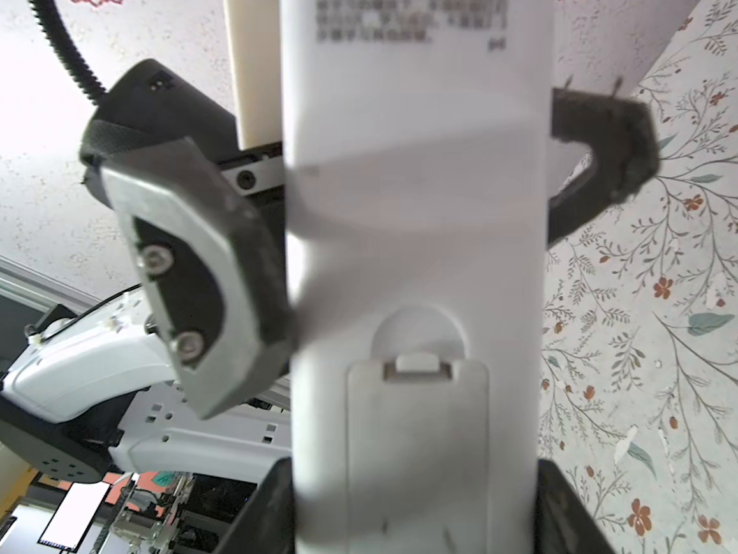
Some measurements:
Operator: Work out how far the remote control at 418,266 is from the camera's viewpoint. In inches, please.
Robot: 2.9
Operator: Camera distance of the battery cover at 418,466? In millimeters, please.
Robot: 80
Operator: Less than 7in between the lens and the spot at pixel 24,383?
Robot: No
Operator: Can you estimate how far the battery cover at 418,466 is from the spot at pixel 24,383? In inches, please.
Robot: 14.9
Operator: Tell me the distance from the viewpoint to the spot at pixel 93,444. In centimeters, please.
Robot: 38.6
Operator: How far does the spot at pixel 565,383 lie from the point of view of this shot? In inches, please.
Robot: 15.5
